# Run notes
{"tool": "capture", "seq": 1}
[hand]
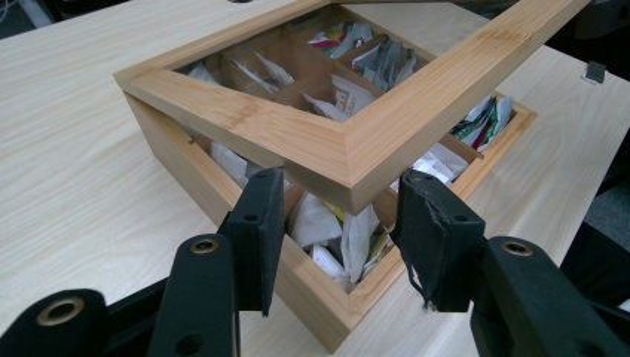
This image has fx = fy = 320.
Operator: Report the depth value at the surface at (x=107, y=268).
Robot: Approx. 23.3 cm.
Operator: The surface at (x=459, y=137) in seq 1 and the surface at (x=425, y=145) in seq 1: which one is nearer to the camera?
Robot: The surface at (x=425, y=145) in seq 1.
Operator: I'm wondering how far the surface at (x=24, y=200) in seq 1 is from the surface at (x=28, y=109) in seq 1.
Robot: Approx. 11.6 cm.
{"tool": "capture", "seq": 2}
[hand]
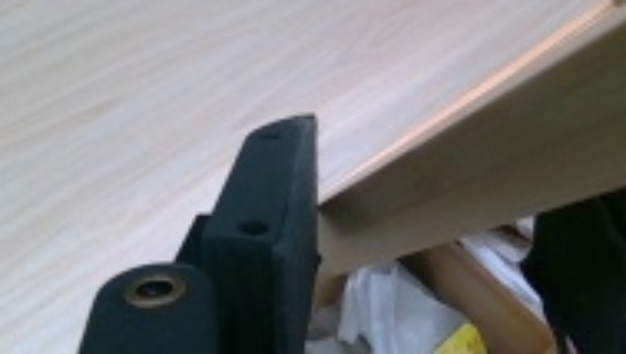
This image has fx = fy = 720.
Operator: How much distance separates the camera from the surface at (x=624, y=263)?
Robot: Approx. 7.6 cm.
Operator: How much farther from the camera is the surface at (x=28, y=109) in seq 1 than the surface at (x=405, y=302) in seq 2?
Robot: 7.9 cm.
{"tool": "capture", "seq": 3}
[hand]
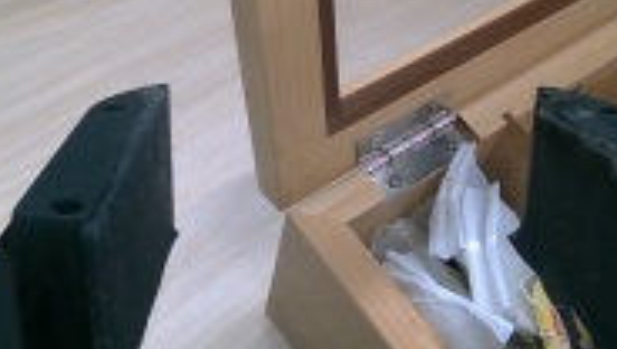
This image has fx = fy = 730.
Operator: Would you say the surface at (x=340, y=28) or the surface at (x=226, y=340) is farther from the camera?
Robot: The surface at (x=226, y=340).
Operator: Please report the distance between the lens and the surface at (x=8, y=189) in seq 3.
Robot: Approx. 28.0 cm.
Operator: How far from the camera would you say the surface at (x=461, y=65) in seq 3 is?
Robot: Approx. 22.6 cm.
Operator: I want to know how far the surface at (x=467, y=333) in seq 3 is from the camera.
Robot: Approx. 19.5 cm.
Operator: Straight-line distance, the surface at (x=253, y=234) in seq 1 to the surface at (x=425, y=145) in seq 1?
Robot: Approx. 7.8 cm.
